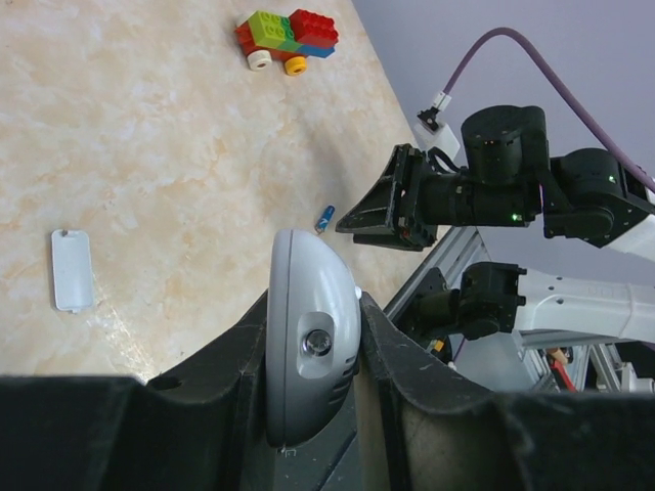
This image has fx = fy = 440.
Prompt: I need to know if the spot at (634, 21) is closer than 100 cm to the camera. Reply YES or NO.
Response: YES.

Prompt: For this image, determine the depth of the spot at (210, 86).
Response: 47.2 cm or so.

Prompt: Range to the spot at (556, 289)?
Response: Roughly 52.9 cm.

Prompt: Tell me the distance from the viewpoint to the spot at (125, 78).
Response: 39.8 cm.

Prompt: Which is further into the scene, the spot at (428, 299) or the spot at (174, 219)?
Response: The spot at (428, 299) is the farther one.

